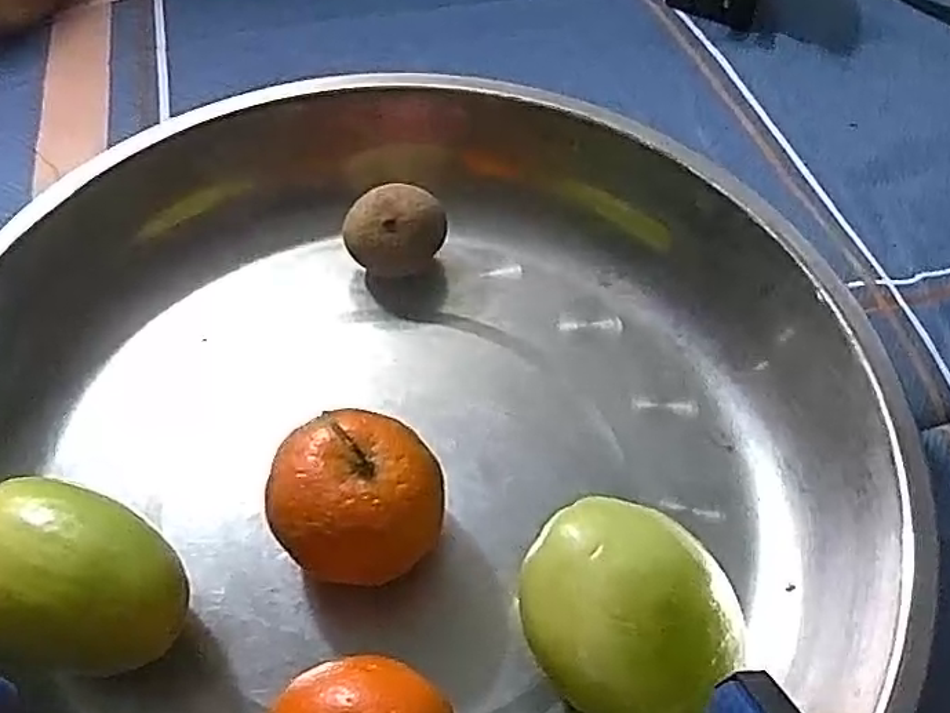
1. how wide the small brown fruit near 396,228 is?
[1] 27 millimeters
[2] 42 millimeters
[1] 27 millimeters
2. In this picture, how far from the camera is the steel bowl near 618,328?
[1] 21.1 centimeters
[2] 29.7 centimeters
[1] 21.1 centimeters
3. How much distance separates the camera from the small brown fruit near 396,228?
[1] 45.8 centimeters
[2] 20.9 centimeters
[2] 20.9 centimeters
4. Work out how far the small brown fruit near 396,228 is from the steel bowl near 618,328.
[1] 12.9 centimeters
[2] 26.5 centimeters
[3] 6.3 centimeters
[3] 6.3 centimeters
